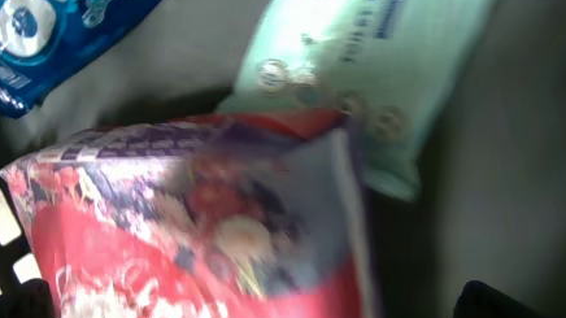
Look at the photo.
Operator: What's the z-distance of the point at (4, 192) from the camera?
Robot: 18.9 cm
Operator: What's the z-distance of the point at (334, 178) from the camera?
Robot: 11.5 cm
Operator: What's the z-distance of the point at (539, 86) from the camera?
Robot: 17.0 cm
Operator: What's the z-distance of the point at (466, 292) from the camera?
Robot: 9.5 cm
